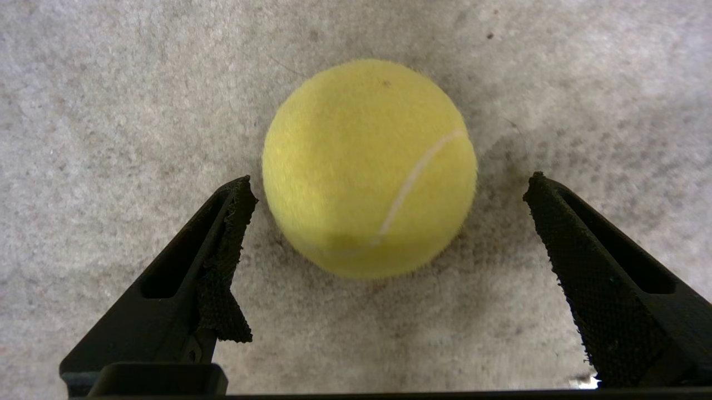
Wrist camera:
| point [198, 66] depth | 126 mm |
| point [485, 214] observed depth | 150 mm |
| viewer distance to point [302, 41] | 122 mm |
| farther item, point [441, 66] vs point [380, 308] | point [380, 308] |
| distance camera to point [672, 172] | 141 mm |
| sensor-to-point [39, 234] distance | 154 mm |
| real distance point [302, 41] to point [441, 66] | 48 mm |
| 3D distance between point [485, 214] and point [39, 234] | 189 mm |
